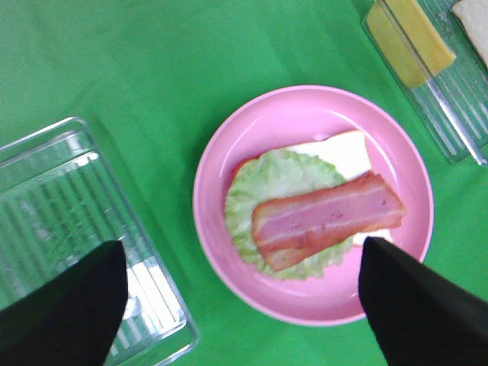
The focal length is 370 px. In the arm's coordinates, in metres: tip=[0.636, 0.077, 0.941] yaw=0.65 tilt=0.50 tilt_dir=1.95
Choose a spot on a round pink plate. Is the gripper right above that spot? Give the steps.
Round pink plate: at (303, 113)
Going straight down, the gripper lands at: (203, 232)
Gap right in the picture ~ 0.090 m
Gap up in the picture ~ 0.107 m
Picture right, in the arm's axes = (cos(yaw), sin(yaw)) = (cos(0.65), sin(0.65)) = (0.796, 0.605)
Picture up, in the arm's axes = (-sin(yaw), cos(yaw)) = (-0.605, 0.796)
Move = gap right * picture right + gap up * picture up = 0.090 * (0.796, 0.605) + 0.107 * (-0.605, 0.796) = (0.007, 0.140) m
Target = tip + move = (0.636, 0.077) + (0.007, 0.140) = (0.643, 0.217) m
Length of the move = sqrt(0.007**2 + 0.140**2) = 0.140 m
Lined up (within 0.02 m)? 0.140 >= 0.02, so no
